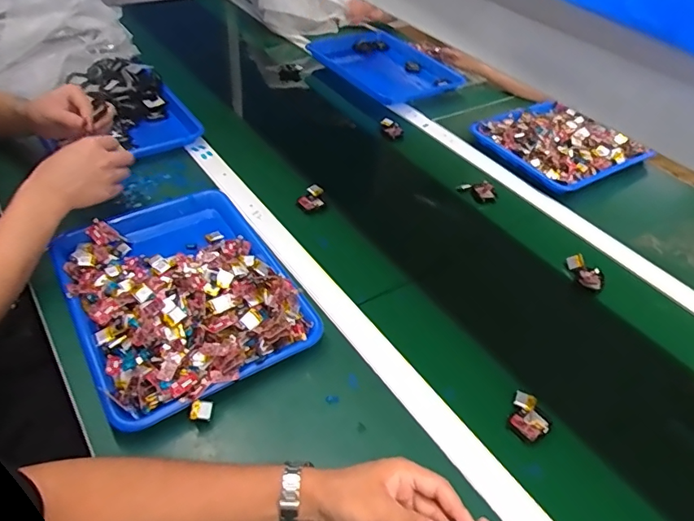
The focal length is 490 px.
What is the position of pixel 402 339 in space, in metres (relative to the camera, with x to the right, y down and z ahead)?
(0.070, 0.099, 0.615)

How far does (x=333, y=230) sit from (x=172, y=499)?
42.7 centimetres

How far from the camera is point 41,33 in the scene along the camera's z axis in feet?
2.969

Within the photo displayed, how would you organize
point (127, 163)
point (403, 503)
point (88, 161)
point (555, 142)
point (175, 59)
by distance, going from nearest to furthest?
1. point (403, 503)
2. point (88, 161)
3. point (127, 163)
4. point (555, 142)
5. point (175, 59)

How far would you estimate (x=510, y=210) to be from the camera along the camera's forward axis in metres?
0.799

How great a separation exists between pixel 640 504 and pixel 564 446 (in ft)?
0.271

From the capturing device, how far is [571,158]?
87.8 cm

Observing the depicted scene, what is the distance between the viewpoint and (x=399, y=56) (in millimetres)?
1185

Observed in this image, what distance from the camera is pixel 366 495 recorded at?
40.0 cm

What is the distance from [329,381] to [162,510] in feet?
0.725

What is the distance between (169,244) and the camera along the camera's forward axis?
73.9 cm

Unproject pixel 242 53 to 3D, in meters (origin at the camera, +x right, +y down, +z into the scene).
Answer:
(-0.317, -0.631, 1.489)

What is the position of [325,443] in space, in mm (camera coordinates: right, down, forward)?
(-24, 196, 525)

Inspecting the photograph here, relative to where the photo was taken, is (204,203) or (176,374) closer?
(176,374)

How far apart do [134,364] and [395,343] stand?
304 mm

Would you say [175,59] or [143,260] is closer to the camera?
[143,260]

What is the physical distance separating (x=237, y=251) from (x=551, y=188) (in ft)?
1.785

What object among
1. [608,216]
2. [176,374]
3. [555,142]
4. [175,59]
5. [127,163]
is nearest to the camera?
[176,374]

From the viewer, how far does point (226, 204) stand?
75.0cm

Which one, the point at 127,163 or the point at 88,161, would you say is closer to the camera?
the point at 88,161

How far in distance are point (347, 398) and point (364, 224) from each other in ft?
3.354

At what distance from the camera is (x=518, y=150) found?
0.905 metres

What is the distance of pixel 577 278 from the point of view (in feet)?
2.353
